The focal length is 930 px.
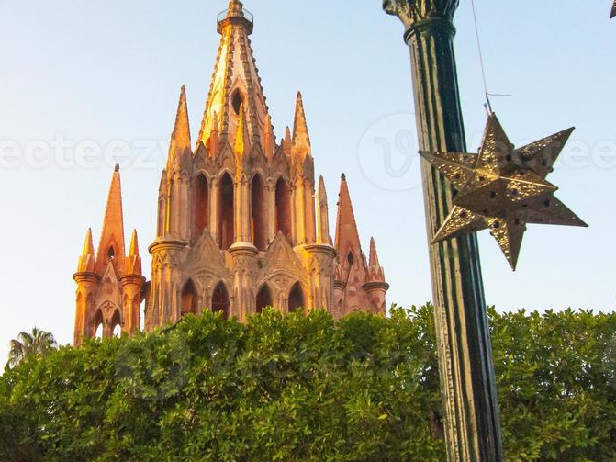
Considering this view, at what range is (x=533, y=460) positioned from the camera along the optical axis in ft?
55.7

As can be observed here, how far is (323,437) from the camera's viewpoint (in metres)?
17.7

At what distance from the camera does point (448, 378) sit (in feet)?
18.2

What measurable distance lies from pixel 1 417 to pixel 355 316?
762cm

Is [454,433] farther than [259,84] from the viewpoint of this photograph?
No

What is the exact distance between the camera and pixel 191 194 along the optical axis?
41463mm

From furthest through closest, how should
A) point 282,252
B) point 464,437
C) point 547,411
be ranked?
1. point 282,252
2. point 547,411
3. point 464,437

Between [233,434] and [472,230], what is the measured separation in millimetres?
13450

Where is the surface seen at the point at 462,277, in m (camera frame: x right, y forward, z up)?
(0.91, 5.66, -0.27)

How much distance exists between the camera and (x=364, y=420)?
17576 mm

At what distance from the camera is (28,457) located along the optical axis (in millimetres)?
18908

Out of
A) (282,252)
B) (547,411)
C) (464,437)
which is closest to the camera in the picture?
(464,437)

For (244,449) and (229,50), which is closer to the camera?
(244,449)

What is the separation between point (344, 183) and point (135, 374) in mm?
32136

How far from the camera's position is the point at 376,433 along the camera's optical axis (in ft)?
57.6

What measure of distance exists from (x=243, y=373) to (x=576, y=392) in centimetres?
635

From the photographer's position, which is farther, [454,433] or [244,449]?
[244,449]

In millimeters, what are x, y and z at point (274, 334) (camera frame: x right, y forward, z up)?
(-733, 19467, -2154)

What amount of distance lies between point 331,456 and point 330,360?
223 centimetres

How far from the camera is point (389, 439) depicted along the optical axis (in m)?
17.6

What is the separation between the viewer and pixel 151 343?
65.2 ft

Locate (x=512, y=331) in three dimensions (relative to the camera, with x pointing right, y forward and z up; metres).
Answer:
(3.98, 18.85, -1.95)

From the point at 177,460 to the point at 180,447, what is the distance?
301 mm
